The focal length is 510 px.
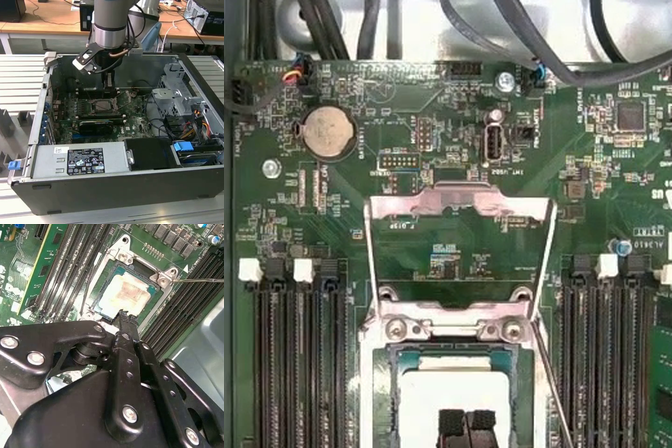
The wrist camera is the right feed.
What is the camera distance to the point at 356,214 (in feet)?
0.679

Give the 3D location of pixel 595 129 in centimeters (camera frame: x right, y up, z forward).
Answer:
(6.0, 3.8, 21.1)

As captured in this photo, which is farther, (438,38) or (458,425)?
(438,38)

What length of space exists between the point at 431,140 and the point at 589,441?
0.138m

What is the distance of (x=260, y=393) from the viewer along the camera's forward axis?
0.204 m

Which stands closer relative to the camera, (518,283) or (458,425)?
(458,425)

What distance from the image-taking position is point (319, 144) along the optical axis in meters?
0.202

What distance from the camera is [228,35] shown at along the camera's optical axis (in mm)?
204

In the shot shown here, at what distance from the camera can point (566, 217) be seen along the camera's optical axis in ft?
0.687

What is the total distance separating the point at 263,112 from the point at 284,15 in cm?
4.8

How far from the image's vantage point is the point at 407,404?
0.198 m

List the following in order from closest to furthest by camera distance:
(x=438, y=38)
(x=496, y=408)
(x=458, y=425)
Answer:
(x=458, y=425) → (x=496, y=408) → (x=438, y=38)

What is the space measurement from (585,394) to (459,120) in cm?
12.2

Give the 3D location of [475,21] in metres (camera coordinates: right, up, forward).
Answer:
(0.012, 0.087, 0.223)

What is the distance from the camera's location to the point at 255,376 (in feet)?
0.664

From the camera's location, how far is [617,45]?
0.224 m

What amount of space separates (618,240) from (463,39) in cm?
10.7

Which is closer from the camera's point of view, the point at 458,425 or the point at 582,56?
the point at 458,425

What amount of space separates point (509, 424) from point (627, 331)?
60mm

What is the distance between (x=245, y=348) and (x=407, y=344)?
0.066 metres

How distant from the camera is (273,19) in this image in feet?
0.730

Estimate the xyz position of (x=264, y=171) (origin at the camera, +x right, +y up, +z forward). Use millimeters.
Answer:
(-74, 21, 205)

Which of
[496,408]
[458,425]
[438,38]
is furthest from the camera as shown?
[438,38]
